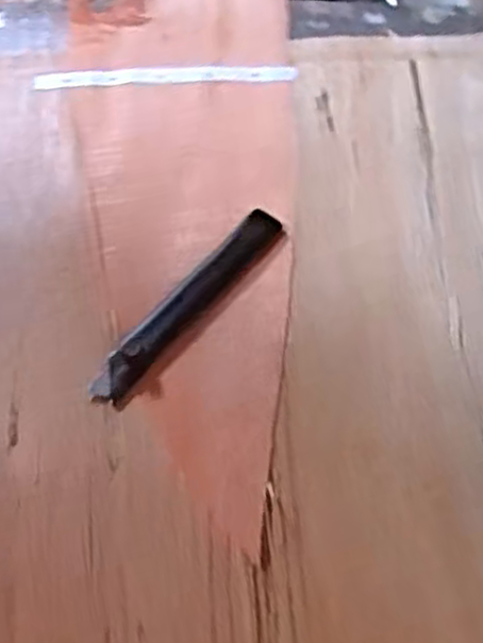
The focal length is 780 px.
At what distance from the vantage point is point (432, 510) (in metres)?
0.396

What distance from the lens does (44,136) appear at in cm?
50.4

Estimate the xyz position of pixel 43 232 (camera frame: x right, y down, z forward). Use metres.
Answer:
(-0.123, -0.055, 0.474)

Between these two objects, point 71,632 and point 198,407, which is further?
point 198,407

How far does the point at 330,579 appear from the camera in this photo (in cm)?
37.6

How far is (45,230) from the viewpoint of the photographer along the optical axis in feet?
1.558

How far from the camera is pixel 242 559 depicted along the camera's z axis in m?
0.374

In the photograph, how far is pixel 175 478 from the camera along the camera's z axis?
394mm

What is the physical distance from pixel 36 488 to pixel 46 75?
29.8 cm

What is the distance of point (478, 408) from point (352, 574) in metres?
0.113

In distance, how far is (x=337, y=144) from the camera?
20.03 inches

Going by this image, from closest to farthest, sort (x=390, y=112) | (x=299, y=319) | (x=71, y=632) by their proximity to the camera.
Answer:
(x=71, y=632), (x=299, y=319), (x=390, y=112)

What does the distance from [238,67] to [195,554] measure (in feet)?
1.087

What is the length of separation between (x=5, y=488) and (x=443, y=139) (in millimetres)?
344

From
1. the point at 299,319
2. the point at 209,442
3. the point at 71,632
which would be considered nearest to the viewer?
the point at 71,632

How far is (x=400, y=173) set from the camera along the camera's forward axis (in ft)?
1.648

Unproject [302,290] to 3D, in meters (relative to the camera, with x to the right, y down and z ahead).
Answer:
(0.035, -0.018, 0.455)

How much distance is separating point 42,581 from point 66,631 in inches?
1.02

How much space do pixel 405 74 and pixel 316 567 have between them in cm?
33.7

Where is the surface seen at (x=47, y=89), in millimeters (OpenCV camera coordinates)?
(-135, -161, 529)

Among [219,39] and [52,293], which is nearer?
[52,293]

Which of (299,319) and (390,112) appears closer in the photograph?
(299,319)

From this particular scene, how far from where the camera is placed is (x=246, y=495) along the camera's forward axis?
39.0 centimetres
